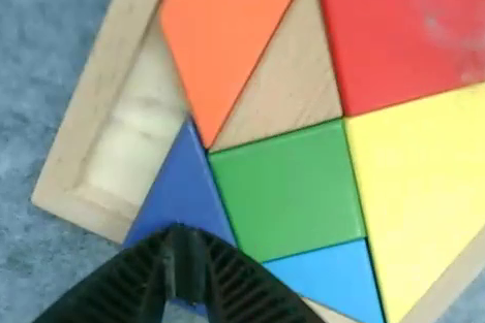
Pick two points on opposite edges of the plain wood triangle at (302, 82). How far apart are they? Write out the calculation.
Real span ≈ 2.2 cm
Edge pixels: (261, 59), (339, 103)
Span in pixels = √((339 − 261)² + (103 − 59)²) = 90 px
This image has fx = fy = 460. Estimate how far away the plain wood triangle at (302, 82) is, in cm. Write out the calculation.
Depth = focal length × real span / span in pixels = 460 × 2.2 / 90 = 11.2 cm
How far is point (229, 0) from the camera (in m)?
0.104
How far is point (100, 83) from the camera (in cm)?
11.3
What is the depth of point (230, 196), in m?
0.123
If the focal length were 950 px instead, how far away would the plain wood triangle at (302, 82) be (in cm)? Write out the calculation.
Depth = focal length × real span / span in pixels = 950 × 2.2 / 90 = 23.2 cm
